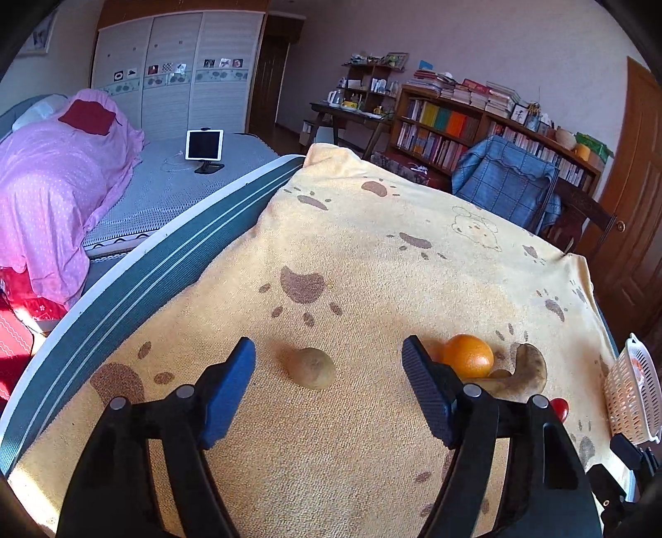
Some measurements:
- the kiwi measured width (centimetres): 2.7
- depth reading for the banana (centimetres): 13.4
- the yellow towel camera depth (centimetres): 25.2
